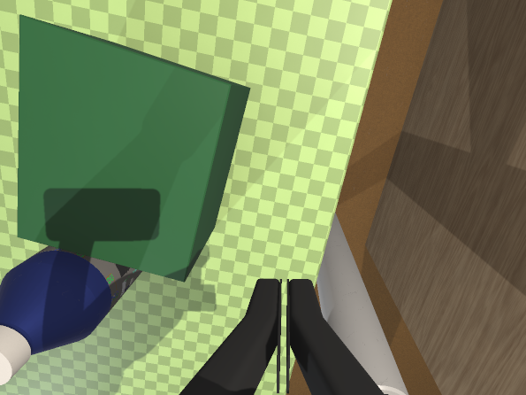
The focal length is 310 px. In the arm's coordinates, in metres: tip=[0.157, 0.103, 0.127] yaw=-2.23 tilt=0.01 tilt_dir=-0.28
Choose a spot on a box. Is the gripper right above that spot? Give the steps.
Box: pixel (120, 150)
Where the gripper would land: (286, 173)
Gap right in the picture ≈ -0.099 m
Gap up in the picture ≈ 0.037 m
Picture right, in the arm's axes = (cos(yaw), sin(yaw)) = (cos(-2.23), sin(-2.23)) = (-0.612, -0.790)
Picture up, in the arm's axes = (-sin(yaw), cos(yaw)) = (0.790, -0.612)
Move = gap right × picture right + gap up × picture up = -0.099 × (-0.612, -0.790) + 0.037 × (0.790, -0.612) = (0.090, 0.056) m
Goal = tip + move = (0.157, 0.103) + (0.090, 0.056) = (0.247, 0.159) m
Distance to move = √(0.090² + 0.056²) = 0.106 m
Lined up (within 0.02 m)? 0.106 ≥ 0.02, so no
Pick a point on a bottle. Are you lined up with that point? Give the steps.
Bottle: pixel (55, 303)
Where the gripper would land: (286, 173)
Gap right in the picture ≈ -0.138 m
Gap up in the picture ≈ -0.050 m
Picture right, in the arm's axes = (cos(yaw), sin(yaw)) = (cos(-2.23), sin(-2.23)) = (-0.612, -0.790)
Picture up, in the arm's axes = (-sin(yaw), cos(yaw)) = (0.790, -0.612)
Move = gap right × picture right + gap up × picture up = -0.138 × (-0.612, -0.790) + (-0.050) × (0.790, -0.612) = (0.045, 0.140) m
Goal = tip + move = (0.157, 0.103) + (0.045, 0.140) = (0.202, 0.243) m
Distance to move = √(0.045² + 0.140²) = 0.147 m
Lined up (within 0.02 m)? 0.147 ≥ 0.02, so no
